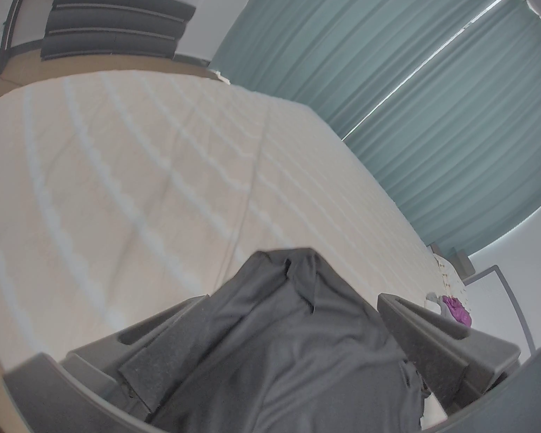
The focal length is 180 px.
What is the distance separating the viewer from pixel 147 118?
0.246 meters

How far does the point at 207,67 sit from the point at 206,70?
4.60 inches

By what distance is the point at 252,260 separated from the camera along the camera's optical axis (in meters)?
0.225

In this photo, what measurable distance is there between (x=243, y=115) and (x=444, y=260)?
5.341ft

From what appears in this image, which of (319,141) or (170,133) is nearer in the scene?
(170,133)

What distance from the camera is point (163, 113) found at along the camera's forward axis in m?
0.273

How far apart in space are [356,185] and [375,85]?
1019 mm

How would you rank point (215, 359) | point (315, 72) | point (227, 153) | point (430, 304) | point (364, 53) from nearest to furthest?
point (215, 359) < point (227, 153) < point (430, 304) < point (364, 53) < point (315, 72)

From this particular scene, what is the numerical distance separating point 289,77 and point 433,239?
78.26 inches

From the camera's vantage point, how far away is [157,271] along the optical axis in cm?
16.0

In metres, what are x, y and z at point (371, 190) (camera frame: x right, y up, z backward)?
(0.507, 0.129, -0.822)

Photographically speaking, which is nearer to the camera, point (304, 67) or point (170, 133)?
point (170, 133)

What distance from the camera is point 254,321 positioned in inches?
6.94

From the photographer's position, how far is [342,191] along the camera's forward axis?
1.772 ft

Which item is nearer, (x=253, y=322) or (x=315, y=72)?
(x=253, y=322)

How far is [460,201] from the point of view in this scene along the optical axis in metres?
1.031

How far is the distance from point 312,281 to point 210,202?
7.09 inches

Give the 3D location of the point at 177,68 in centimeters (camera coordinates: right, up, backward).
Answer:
(-86.2, 128.4, -124.5)

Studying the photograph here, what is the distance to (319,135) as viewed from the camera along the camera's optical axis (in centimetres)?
79.9

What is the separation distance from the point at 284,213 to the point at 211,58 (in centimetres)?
217.6

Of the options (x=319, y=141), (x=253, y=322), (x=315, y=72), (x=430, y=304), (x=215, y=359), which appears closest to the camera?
(x=215, y=359)

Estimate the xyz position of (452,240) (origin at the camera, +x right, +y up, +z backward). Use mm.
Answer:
(1702, -251, -1201)

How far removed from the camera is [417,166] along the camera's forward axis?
1127 millimetres
